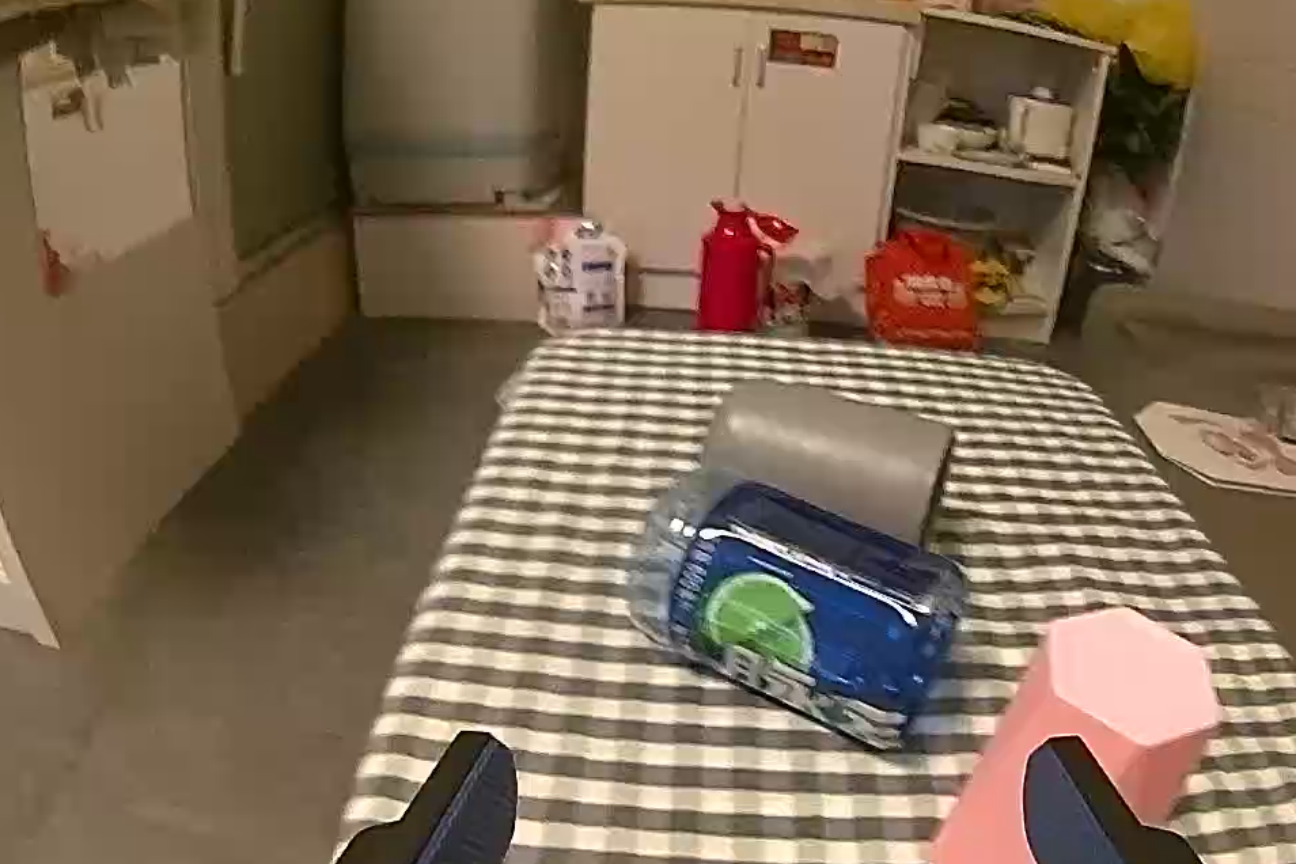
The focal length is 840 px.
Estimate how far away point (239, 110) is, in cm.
122.2
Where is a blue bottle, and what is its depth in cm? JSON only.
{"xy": [765, 587], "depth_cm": 27.7}
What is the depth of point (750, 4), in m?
1.58
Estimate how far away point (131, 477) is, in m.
1.03
